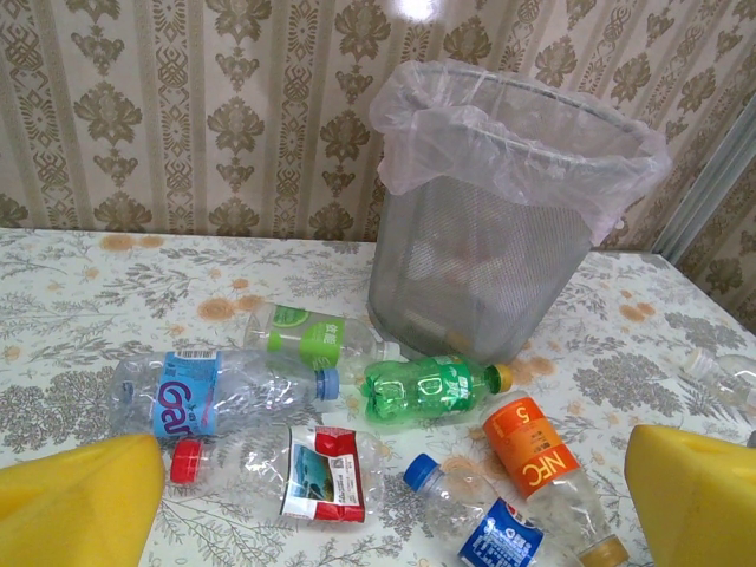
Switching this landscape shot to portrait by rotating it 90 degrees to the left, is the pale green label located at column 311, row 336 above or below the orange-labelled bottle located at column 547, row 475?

Below

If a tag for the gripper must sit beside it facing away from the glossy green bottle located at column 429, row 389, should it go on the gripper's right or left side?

Left

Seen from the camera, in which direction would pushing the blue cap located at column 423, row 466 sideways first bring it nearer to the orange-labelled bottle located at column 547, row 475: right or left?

Right

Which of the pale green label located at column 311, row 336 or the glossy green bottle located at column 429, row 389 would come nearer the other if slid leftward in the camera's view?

The glossy green bottle

